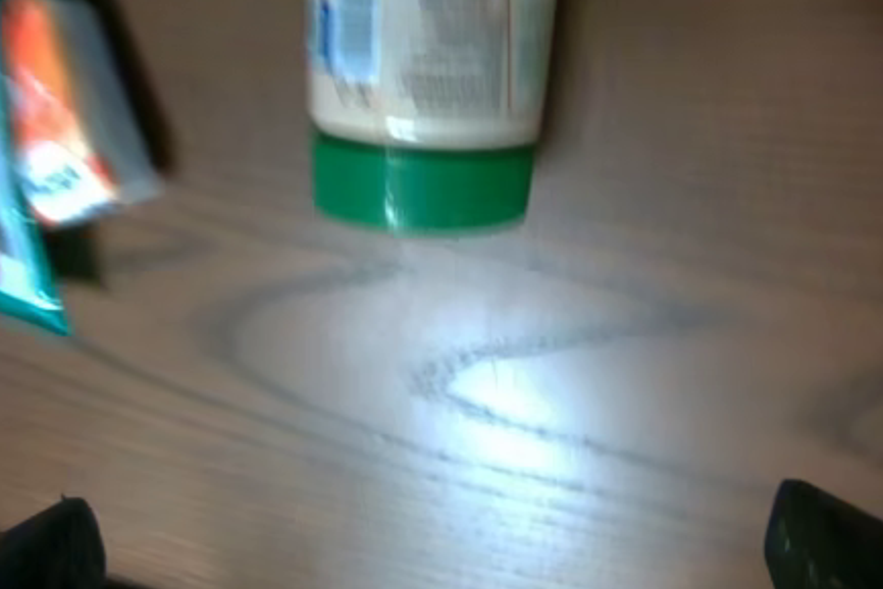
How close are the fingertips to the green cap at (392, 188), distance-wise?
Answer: Distance is 10.6 centimetres.
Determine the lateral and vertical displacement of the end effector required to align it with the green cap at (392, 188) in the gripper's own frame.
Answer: Move the gripper 0.8 centimetres to the left and 2.7 centimetres up.
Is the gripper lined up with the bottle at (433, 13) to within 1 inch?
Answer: no
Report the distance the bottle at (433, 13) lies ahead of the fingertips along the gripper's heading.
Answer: 10.1 centimetres ahead.
